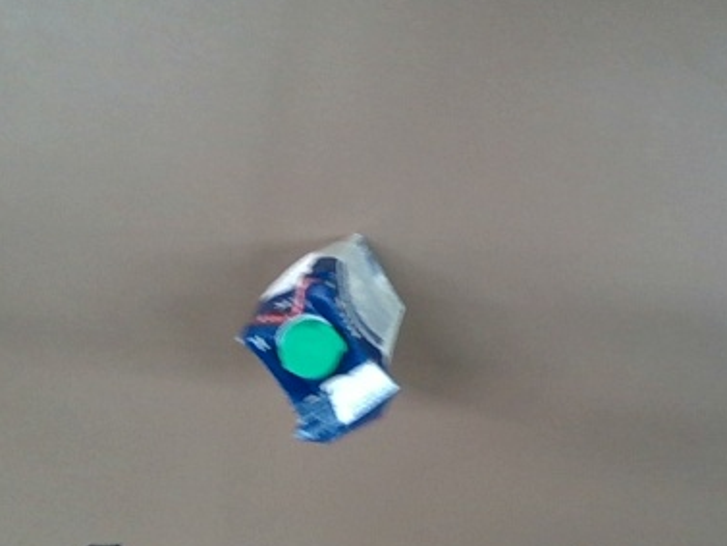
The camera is 57.8 centimetres above the work surface.
